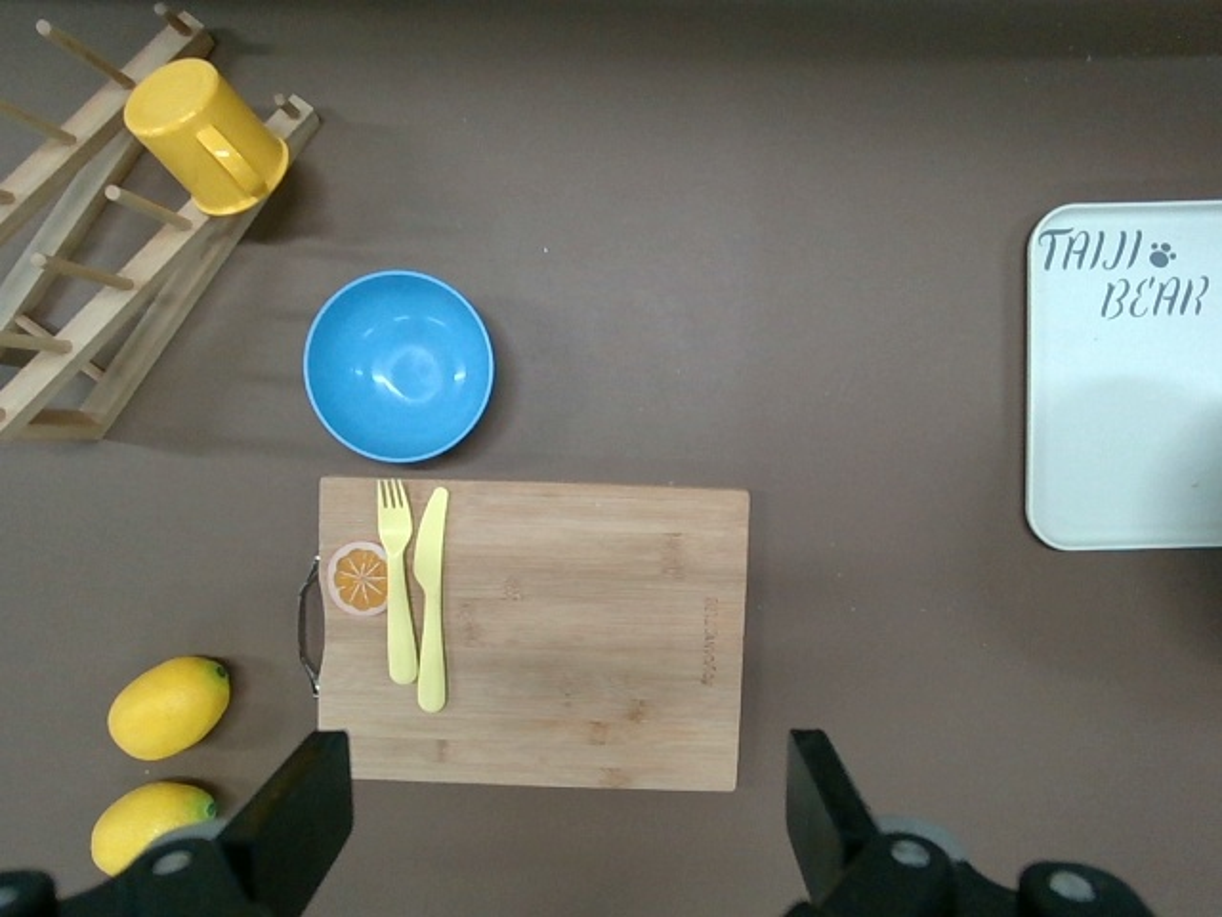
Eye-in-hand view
<question>the blue bowl at (396, 362), width
In cm, please. Round it. Format: JSON</question>
<answer>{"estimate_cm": 13}</answer>
<question>teleop here, will the orange at (358, 564) fit between the pads at 2 cm open? Format: JSON</question>
<answer>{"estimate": false}</answer>
<question>Along the viewing direction, how far away is the blue bowl at (396, 362) in cm? Round it. Format: JSON</question>
<answer>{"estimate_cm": 56}</answer>
